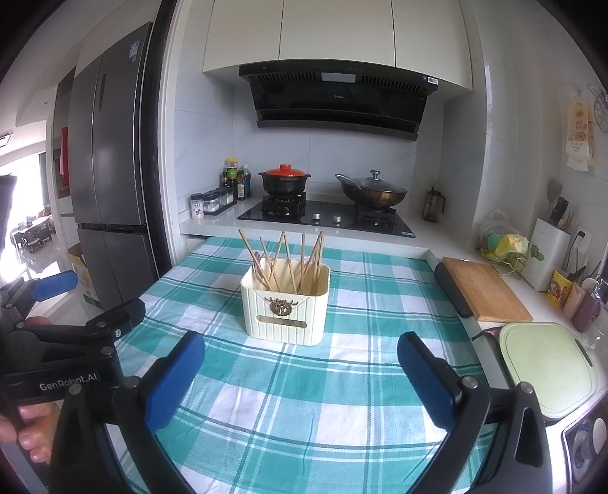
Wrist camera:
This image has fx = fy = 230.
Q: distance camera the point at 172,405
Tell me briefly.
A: 7.5 centimeters.
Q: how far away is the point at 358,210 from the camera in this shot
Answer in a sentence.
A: The camera is 101.6 centimeters from the point at 358,210.
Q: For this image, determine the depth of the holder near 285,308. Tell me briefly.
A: Around 41.0 centimeters.
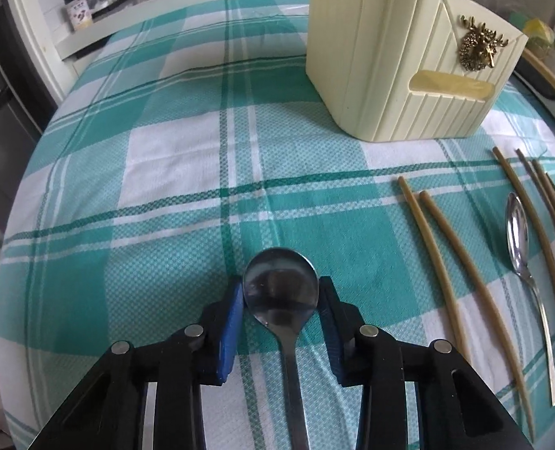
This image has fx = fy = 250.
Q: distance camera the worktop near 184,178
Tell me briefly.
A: 15.8 centimeters.
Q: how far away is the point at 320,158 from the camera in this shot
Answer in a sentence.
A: The camera is 16.5 centimeters from the point at 320,158.
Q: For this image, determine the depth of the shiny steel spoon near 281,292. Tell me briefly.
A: Around 10.8 centimeters.
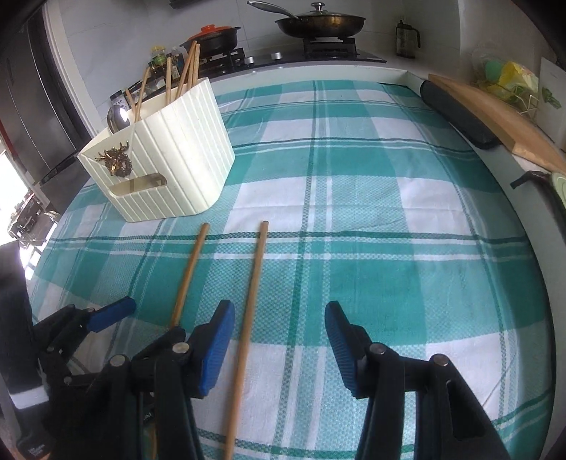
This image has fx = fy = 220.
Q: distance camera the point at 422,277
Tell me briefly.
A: 15.2 centimeters.
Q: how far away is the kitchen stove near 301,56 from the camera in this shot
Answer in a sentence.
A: The camera is 58.6 centimeters from the kitchen stove near 301,56.
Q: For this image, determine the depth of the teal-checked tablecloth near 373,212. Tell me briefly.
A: Around 20.2 centimeters.
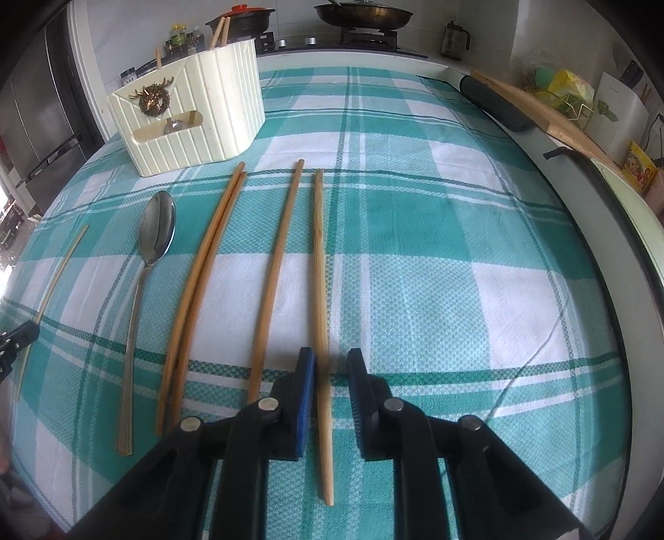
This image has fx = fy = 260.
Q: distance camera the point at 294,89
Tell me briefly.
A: 37.0 centimeters.
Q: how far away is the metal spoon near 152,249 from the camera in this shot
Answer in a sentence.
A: The camera is 16.4 centimeters from the metal spoon near 152,249.
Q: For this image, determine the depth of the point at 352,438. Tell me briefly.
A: Around 10.8 centimeters.
